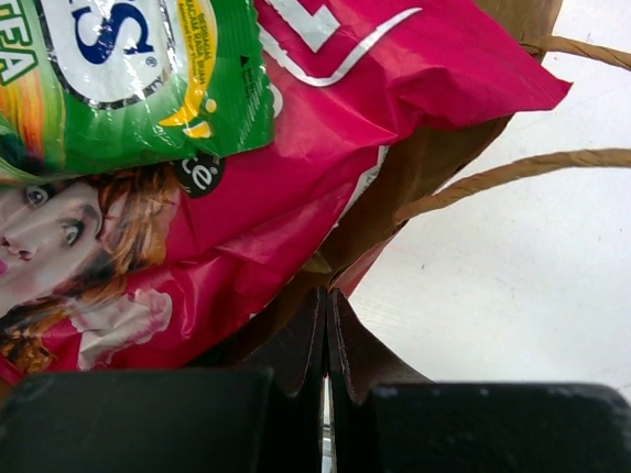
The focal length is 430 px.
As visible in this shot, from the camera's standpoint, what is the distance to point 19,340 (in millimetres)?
149

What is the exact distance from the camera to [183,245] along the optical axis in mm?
143

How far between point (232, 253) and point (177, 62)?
6.0cm

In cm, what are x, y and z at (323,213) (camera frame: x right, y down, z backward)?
(0.2, -0.7, -13.5)

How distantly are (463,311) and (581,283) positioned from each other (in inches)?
5.35

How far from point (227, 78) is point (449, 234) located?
0.330 metres

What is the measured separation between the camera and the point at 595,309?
0.441 meters

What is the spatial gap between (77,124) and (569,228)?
44.5 centimetres

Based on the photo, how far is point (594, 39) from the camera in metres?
0.409

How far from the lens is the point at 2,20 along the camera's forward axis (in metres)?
0.116

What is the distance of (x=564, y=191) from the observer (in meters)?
0.421

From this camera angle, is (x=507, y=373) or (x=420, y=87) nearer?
(x=420, y=87)

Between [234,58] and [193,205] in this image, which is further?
[193,205]

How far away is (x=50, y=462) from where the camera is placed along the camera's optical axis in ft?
0.098

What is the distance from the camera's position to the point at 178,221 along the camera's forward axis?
140 mm

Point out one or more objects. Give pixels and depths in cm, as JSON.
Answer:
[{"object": "pink-red packet", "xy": [333, 141], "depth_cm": 12.0}]

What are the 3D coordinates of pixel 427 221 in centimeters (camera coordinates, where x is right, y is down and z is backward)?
(10.5, -1.4, -40.1)
